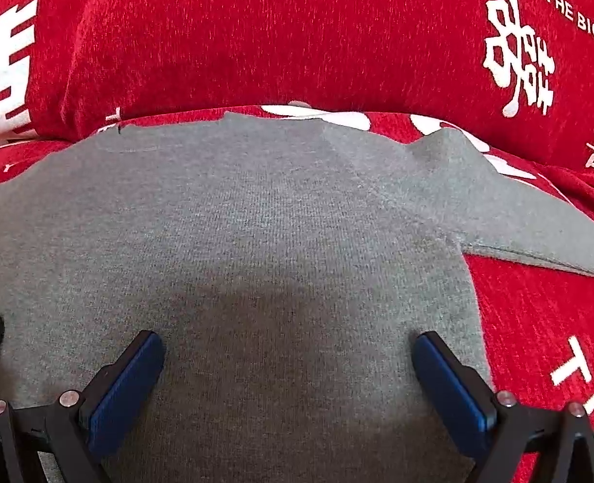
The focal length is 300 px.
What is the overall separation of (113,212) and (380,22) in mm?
330

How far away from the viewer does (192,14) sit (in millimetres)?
251

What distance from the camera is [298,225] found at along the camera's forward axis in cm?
16.8

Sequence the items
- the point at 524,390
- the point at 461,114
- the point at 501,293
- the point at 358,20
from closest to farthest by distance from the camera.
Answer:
the point at 524,390 < the point at 501,293 < the point at 358,20 < the point at 461,114

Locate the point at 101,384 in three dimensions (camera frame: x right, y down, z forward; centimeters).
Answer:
(-5.8, 4.2, 6.7)

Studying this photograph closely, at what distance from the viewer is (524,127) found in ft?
1.082

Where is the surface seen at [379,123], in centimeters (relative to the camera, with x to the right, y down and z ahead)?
(9.7, -13.9, 32.2)

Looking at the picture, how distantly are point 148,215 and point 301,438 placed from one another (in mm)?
152

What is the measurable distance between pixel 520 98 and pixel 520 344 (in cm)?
37.8

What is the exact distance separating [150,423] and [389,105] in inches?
15.06

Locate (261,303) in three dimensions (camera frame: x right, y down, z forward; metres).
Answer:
(-0.016, 0.027, 0.128)

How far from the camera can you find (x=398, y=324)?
121mm

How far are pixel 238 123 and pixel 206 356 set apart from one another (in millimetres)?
252

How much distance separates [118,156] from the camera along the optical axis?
0.771 ft

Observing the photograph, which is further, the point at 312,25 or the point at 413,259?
the point at 312,25

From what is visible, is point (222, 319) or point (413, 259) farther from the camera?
point (413, 259)

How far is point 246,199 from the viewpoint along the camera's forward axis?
18.5 cm

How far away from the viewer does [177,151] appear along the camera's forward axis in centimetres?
24.1

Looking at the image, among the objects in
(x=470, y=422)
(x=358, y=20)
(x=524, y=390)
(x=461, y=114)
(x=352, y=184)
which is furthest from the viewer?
(x=461, y=114)

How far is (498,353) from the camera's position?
11.1 cm

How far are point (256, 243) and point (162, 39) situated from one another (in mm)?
295

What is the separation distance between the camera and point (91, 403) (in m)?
0.058

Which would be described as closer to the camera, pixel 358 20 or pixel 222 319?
pixel 222 319
